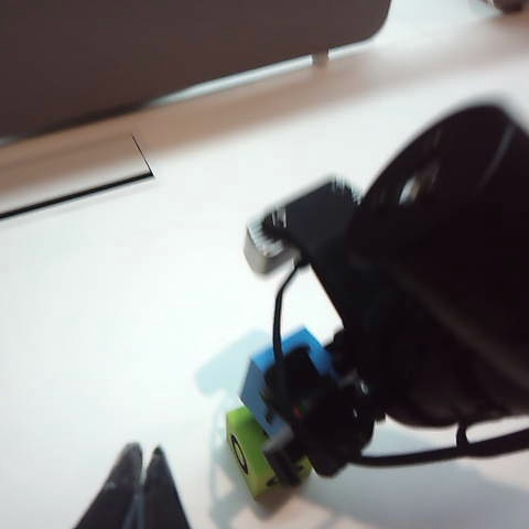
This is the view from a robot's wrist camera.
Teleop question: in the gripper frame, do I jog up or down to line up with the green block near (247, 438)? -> To aim directly at the green block near (247, 438), the end effector must shift, in its own frame, down.
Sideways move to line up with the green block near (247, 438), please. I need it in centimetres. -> 5 centimetres to the right to line up with the green block near (247, 438).
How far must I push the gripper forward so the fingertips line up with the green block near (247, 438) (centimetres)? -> Approx. 20 centimetres.
